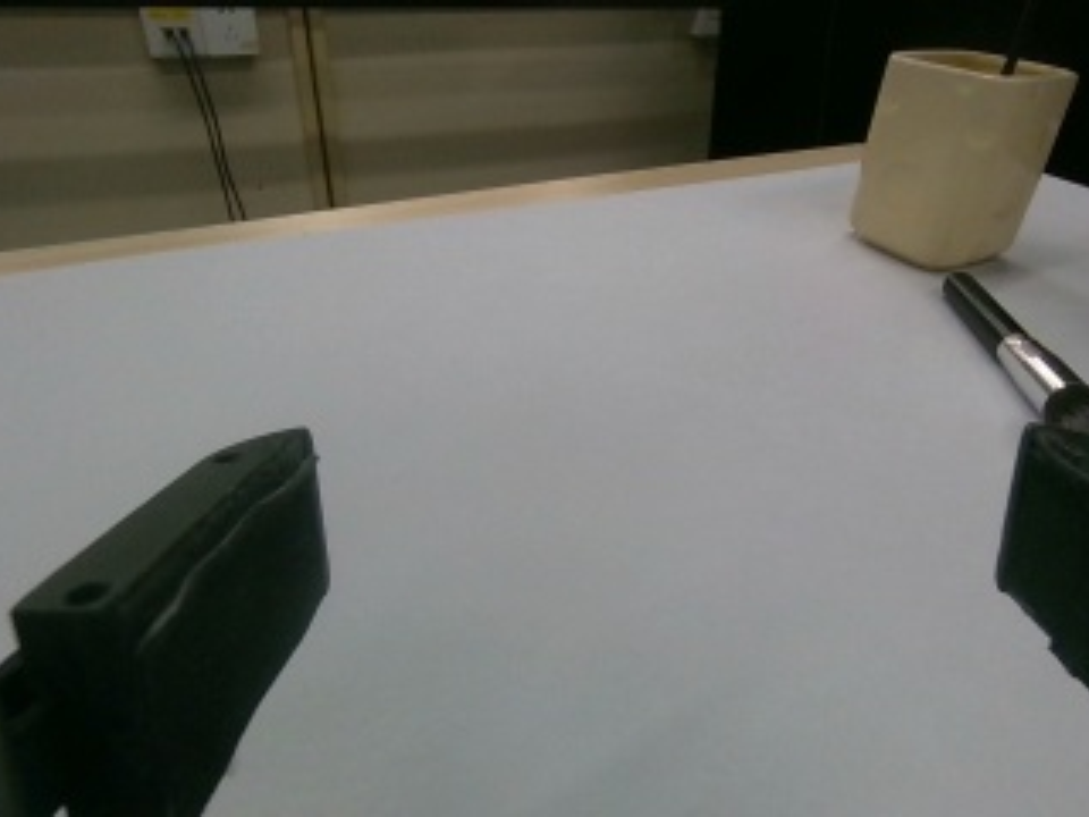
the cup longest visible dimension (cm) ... 14
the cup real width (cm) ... 10
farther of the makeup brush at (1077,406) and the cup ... cup
